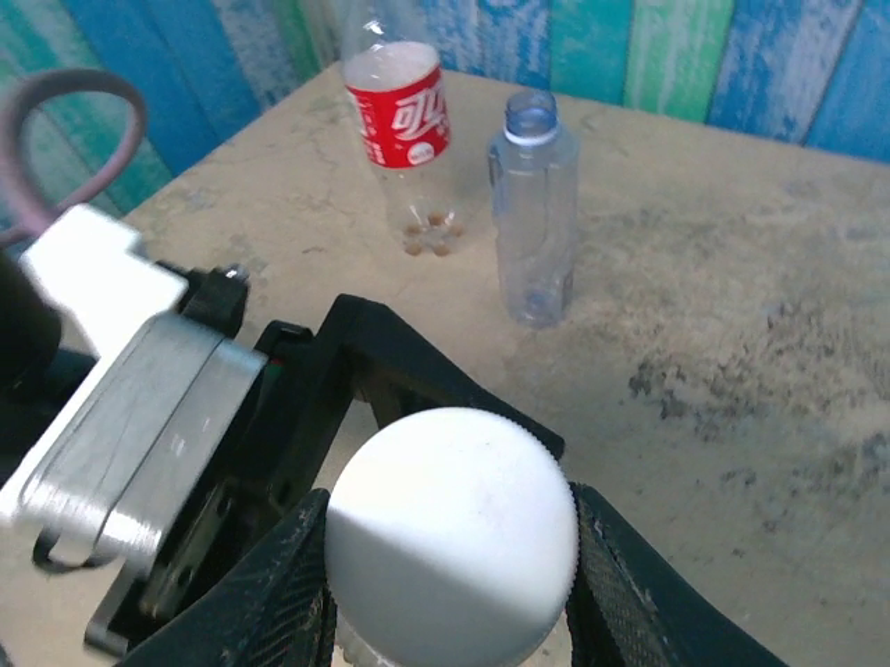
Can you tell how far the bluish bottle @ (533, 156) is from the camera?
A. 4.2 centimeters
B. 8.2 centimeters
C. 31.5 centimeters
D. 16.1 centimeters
C

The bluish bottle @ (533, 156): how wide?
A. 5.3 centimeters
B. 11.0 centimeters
A

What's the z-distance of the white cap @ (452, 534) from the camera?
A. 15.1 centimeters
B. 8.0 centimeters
B

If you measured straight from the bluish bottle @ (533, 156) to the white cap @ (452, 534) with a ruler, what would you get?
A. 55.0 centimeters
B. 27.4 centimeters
B

